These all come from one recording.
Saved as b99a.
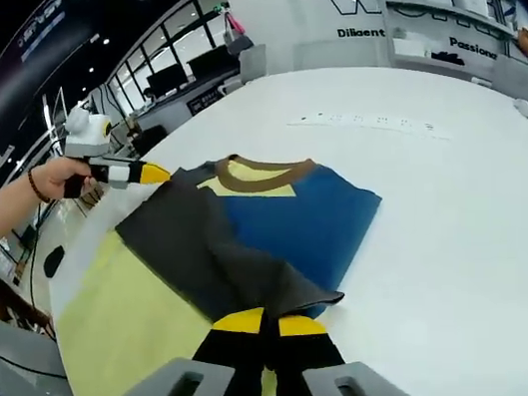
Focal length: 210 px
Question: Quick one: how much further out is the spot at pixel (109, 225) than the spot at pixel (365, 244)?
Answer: 176 millimetres

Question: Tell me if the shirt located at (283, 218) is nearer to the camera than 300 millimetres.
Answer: yes

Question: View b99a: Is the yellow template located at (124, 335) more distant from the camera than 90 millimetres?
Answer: yes

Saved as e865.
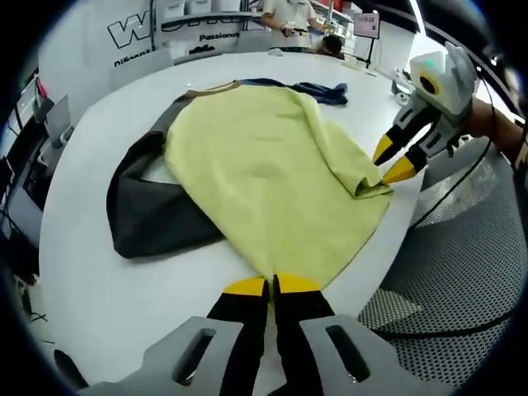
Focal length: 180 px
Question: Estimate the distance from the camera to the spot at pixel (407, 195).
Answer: 181 millimetres

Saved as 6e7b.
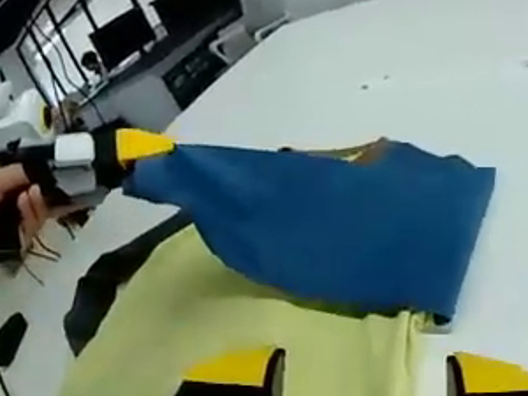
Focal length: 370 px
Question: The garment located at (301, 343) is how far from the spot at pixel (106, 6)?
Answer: 5072 millimetres

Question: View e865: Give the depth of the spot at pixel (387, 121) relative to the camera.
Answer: 327 millimetres

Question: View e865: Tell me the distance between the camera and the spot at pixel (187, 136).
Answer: 209 millimetres

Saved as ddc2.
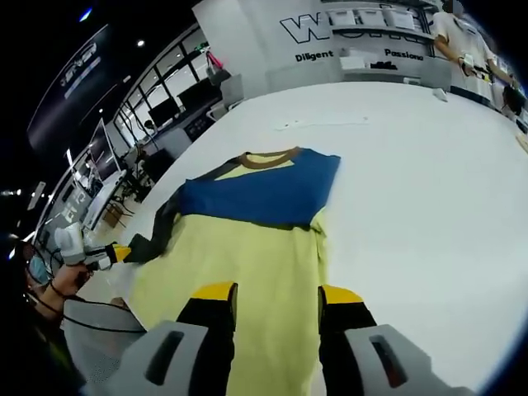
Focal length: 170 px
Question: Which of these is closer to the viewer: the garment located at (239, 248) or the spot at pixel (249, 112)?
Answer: the garment located at (239, 248)

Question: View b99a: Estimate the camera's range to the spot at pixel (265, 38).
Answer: 1919 millimetres

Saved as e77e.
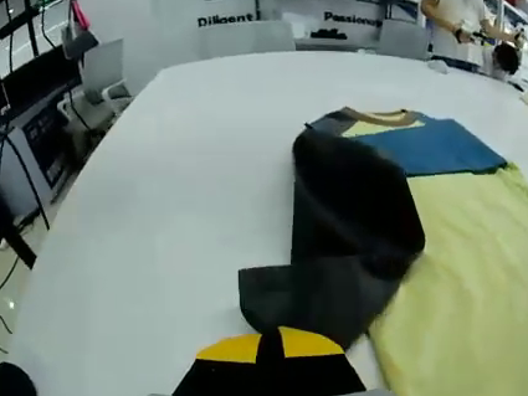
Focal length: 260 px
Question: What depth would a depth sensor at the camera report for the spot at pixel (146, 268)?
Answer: 187 millimetres

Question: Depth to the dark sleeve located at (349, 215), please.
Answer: 181 millimetres

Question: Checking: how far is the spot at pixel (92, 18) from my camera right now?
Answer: 1556 millimetres

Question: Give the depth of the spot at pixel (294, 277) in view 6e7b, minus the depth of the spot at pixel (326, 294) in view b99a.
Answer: 152 millimetres

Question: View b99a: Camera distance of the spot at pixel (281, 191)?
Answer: 228 millimetres

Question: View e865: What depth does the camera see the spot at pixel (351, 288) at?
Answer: 117 millimetres

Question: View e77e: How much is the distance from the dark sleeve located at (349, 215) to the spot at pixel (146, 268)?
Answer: 160 millimetres

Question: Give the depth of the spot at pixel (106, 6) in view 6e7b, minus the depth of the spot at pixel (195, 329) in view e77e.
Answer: 3925 millimetres

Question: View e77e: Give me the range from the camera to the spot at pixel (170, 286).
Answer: 174 millimetres

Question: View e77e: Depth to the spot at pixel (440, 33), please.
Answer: 1051 millimetres

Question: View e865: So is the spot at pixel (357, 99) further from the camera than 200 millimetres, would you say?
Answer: yes

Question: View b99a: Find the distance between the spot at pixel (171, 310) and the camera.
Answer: 157 millimetres

